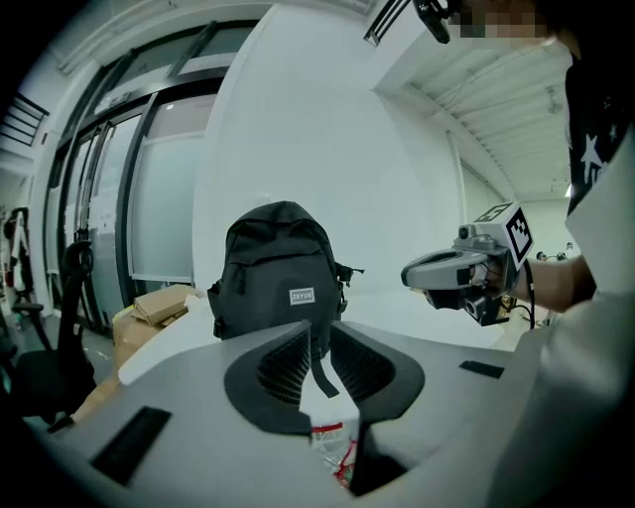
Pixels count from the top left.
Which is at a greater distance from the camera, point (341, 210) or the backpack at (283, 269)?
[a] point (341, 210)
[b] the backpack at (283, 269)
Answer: [a]
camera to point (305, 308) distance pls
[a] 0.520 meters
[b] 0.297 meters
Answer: [b]
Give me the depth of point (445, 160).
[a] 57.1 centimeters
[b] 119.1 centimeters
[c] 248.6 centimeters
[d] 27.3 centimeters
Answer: [b]
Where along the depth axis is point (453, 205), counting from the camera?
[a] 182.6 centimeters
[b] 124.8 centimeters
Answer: [b]
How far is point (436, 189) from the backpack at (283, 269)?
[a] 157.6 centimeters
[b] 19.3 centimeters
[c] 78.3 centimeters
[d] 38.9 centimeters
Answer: [a]
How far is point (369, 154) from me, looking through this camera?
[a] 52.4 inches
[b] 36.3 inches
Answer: [b]
